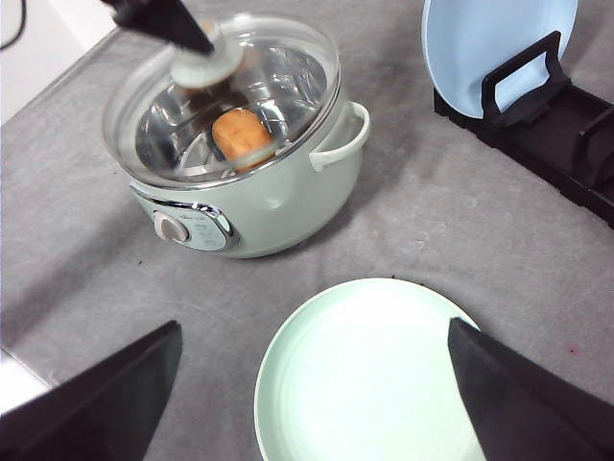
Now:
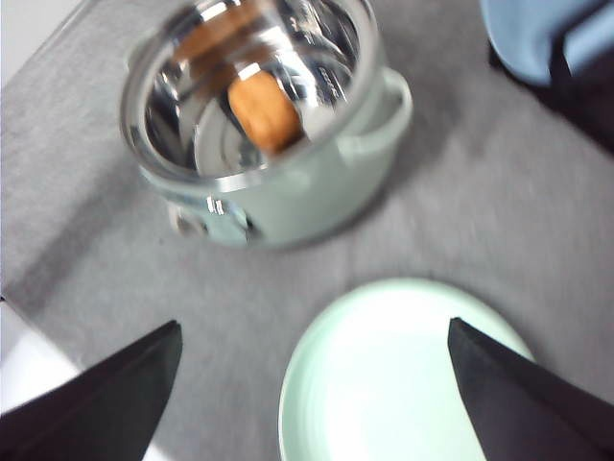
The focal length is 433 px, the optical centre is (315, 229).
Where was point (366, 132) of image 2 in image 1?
[334, 146]
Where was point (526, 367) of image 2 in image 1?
on the gripper
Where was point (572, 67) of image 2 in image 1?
[501, 107]
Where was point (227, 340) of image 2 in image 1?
[204, 346]
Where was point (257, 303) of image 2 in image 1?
[233, 310]
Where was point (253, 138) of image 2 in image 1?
[234, 161]
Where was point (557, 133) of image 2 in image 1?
[493, 161]
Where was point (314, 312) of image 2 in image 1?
[287, 315]
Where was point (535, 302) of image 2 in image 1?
[484, 293]
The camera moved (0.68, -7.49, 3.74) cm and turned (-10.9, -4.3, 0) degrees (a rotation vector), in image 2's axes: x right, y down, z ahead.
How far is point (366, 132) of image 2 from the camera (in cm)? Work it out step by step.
Match in image 1: (334, 146)
Lens distortion: small
With the camera's turn undone = (334, 146) rotated by (10.9, 4.3, 0) degrees = (369, 55)
Disparity in y = 55 - 132 = -77 px
Pixels from centre = 55 - 229 = -174 px
Depth = (focal length * move down - pixels from centre * move ahead) / disparity = (433 * (-7.49) - (-174) * 3.74) / (-77) = (-3243.17 - (-650.76)) / (-77) = -2592.41 / (-77) = 33.7 cm
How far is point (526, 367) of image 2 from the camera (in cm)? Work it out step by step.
Match in image 1: it moves with the camera, so can't triangulate
Estimated depth: about 9.5 cm
